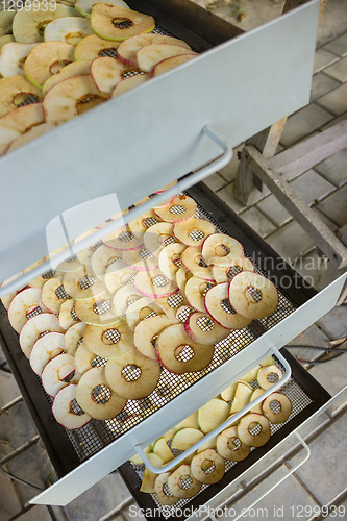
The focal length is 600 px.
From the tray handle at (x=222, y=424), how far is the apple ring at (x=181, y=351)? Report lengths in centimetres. 10.3 cm.
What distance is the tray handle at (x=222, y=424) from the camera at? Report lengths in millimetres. 708 mm.
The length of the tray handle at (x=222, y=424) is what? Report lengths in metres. 0.191 m.
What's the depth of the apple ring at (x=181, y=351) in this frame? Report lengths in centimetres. 75.6 cm.
